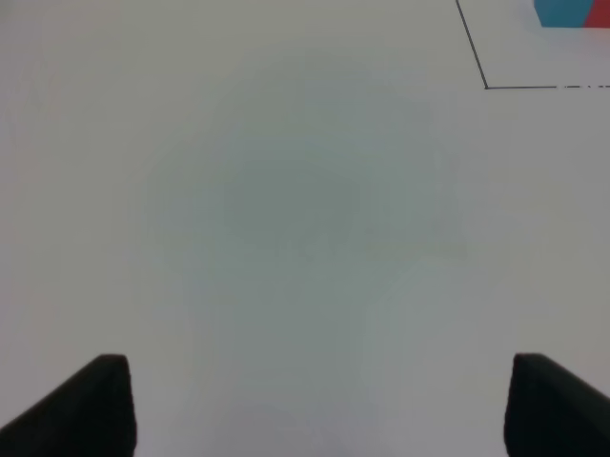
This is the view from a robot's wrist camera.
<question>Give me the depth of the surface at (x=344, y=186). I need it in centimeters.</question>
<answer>45.4 cm.</answer>
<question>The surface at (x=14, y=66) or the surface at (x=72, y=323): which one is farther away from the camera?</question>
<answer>The surface at (x=14, y=66).</answer>
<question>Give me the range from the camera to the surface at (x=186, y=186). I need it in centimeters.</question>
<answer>44.7 cm.</answer>
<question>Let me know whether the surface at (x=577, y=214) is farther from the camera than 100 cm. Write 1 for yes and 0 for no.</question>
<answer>0</answer>
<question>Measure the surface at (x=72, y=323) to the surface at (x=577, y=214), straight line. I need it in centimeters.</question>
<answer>37.0 cm.</answer>
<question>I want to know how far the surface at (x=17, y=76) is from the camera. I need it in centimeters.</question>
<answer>50.8 cm.</answer>
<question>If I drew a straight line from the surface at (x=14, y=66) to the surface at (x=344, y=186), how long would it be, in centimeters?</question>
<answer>31.5 cm.</answer>
